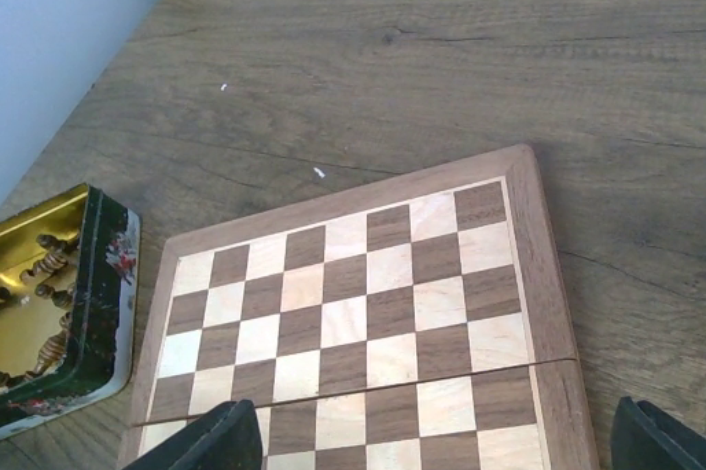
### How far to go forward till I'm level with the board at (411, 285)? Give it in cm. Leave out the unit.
21.0

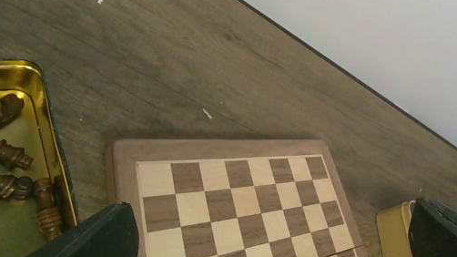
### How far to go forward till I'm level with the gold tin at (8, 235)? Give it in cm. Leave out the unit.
11.8

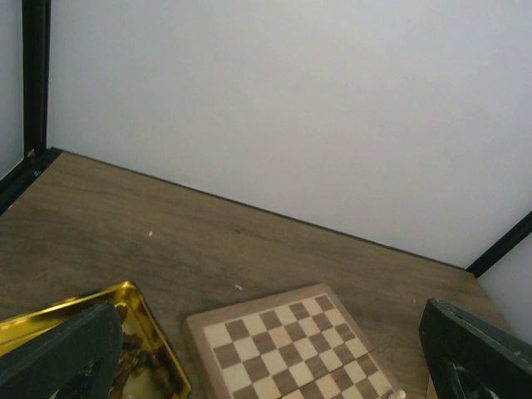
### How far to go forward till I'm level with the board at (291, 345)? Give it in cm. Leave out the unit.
27.9

